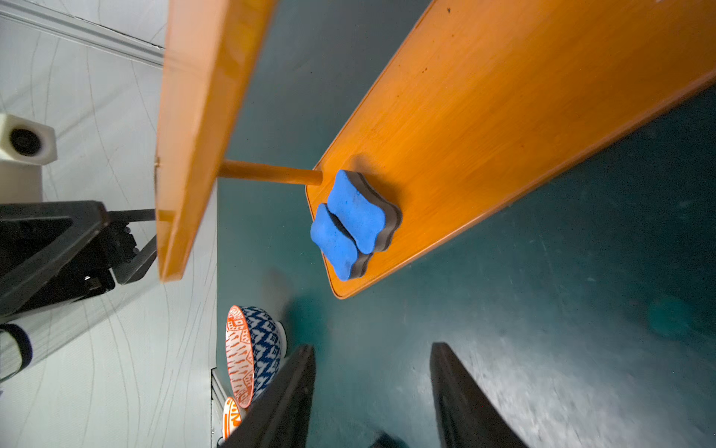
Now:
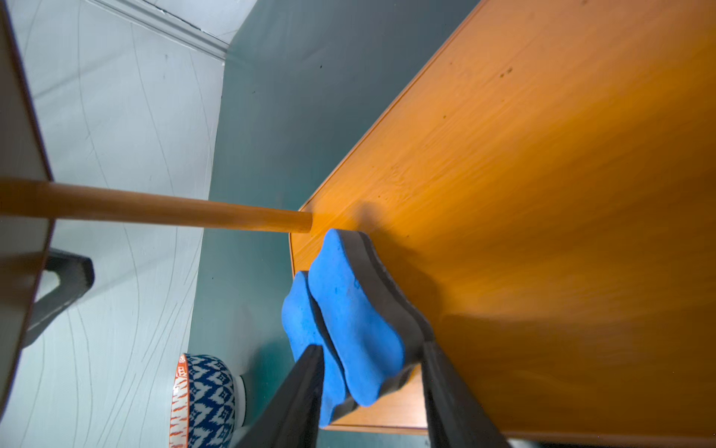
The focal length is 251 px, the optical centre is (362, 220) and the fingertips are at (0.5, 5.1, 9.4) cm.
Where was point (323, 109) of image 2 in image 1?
[318, 102]
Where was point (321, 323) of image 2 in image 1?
[339, 224]
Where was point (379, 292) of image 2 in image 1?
[371, 196]
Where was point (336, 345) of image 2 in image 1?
[350, 231]
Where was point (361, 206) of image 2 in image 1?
[355, 157]
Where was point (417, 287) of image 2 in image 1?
[389, 194]
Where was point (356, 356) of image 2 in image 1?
[362, 230]
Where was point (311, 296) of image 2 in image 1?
[331, 213]
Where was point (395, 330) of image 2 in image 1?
[380, 207]
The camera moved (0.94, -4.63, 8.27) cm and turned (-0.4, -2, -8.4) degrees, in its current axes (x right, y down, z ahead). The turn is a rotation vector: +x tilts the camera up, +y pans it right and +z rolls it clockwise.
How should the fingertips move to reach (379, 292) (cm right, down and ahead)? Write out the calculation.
In image 1: (371, 196)
Lens distortion: small
With the camera's turn undone = (371, 196) rotated by (0.4, 2, 8.4) degrees = (383, 196)
Shift in y = 196 − 292 = -96 px
Pixels from centre = 196 − 220 = -24 px
Depth = (focal length × move down − pixels from centre × move ahead) / shift = (251 × (-4.63) − (-24) × 8.27) / (-96) = (-1162.13 − (-198.48)) / (-96) = -963.65 / (-96) = 10.0 cm
Right of the camera ≈ 0.7 cm
Down from the camera ≈ 2.7 cm
Offset = (right, down, depth) − fingertips = (0.7, 2.7, 10.0) − (0.5, 5.1, 9.4) = (0.2, -2.4, 0.6) cm
Is that point where the fingertips would close? no
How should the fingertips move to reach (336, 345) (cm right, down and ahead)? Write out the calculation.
In image 1: (350, 231)
Lens distortion: small
With the camera's turn undone = (350, 231) rotated by (0.4, 2, 8.4) degrees = (357, 228)
Shift in y = 228 − 345 = -117 px
Pixels from centre = 228 − 220 = 8 px
Depth = (focal length × move down − pixels from centre × move ahead) / shift = (251 × (-4.63) − 8 × 8.27) / (-117) = (-1162.13 − 66.16) / (-117) = -1228.29 / (-117) = 10.5 cm
Right of the camera ≈ -1.1 cm
Down from the camera ≈ 4.9 cm
Offset = (right, down, depth) − fingertips = (-1.1, 4.9, 10.5) − (0.5, 5.1, 9.4) = (-1.6, -0.2, 1.1) cm
Is that point where the fingertips would close? maybe
